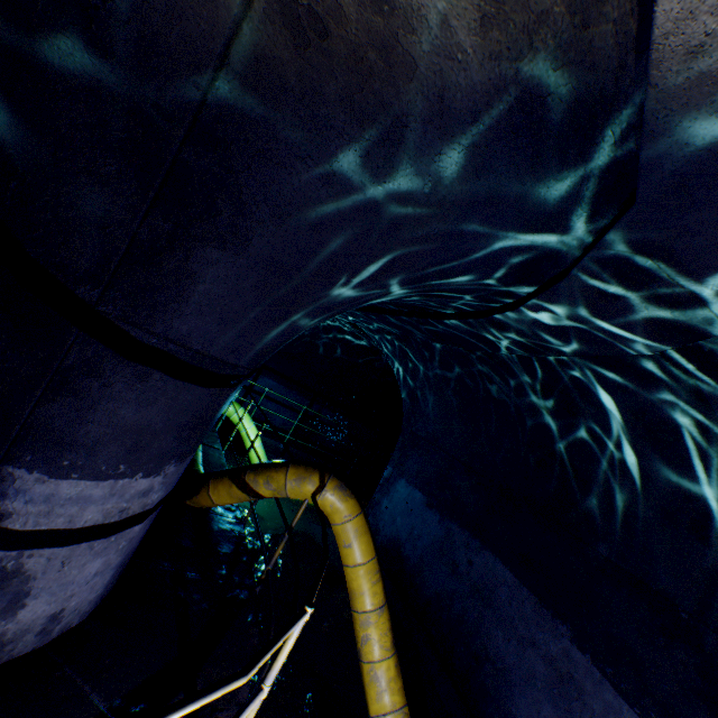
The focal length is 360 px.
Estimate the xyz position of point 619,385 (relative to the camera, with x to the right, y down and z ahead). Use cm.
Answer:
(237, 24, 327)

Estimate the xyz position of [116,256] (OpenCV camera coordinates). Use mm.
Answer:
(-1179, -498, 1743)

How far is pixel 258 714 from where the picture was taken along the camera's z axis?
3521mm

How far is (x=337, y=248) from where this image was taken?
2.07 meters

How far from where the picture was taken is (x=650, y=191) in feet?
4.55

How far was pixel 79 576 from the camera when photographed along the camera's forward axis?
238 centimetres

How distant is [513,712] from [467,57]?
19.3ft

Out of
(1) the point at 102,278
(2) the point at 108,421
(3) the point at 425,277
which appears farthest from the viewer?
(3) the point at 425,277

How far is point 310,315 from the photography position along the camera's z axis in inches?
108

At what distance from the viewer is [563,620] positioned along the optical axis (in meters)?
4.02

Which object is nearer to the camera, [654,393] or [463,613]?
[654,393]

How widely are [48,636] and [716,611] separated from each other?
4.90 m

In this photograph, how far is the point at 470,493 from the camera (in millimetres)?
6109

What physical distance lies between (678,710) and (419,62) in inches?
185

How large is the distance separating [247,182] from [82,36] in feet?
2.26

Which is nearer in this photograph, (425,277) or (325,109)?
(325,109)

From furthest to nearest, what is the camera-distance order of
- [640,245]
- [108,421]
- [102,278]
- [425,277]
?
1. [425,277]
2. [108,421]
3. [102,278]
4. [640,245]

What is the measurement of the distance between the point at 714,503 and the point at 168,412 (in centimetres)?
415

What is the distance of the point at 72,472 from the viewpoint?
2.04 m

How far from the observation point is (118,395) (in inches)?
80.1

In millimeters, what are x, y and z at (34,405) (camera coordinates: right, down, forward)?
(-1674, 240, 1851)

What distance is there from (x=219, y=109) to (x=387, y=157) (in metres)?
0.71
